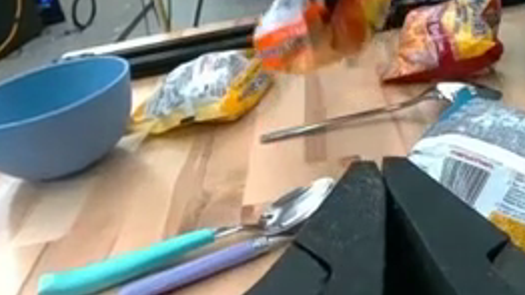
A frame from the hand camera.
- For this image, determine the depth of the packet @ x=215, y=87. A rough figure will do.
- It's about 58 centimeters away.
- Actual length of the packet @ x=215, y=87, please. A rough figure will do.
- About 12 centimeters, I think.
